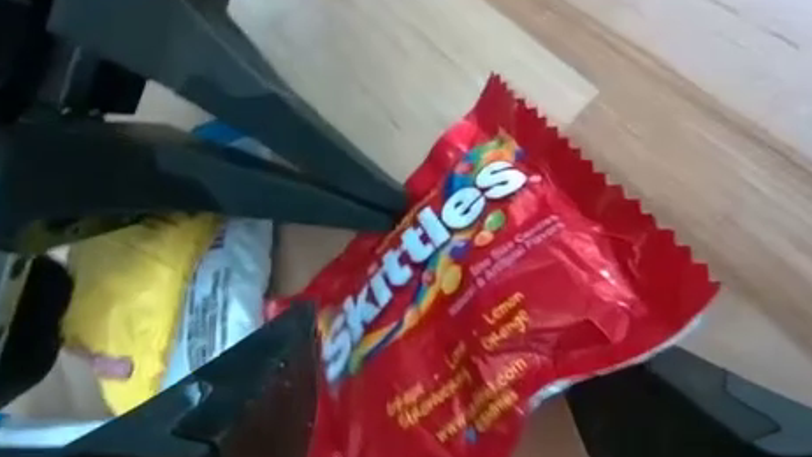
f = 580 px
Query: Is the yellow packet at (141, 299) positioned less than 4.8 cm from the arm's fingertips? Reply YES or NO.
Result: NO
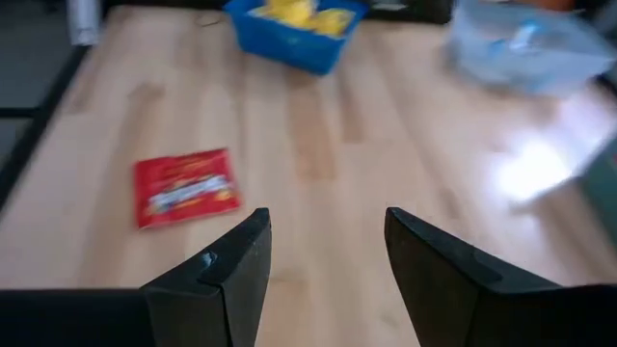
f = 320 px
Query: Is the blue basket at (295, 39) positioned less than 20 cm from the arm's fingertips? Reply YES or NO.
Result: NO
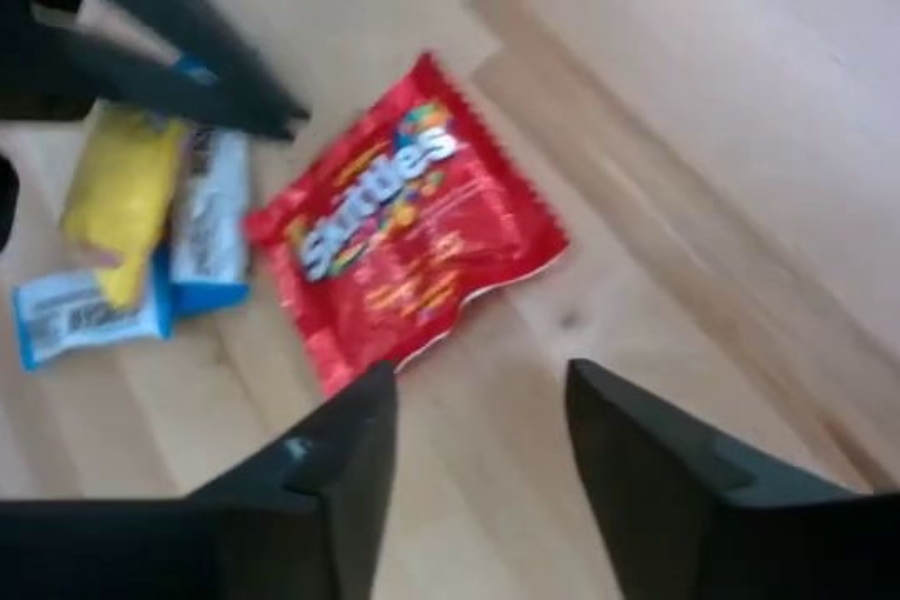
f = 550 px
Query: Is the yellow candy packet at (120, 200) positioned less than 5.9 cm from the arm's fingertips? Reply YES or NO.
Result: NO
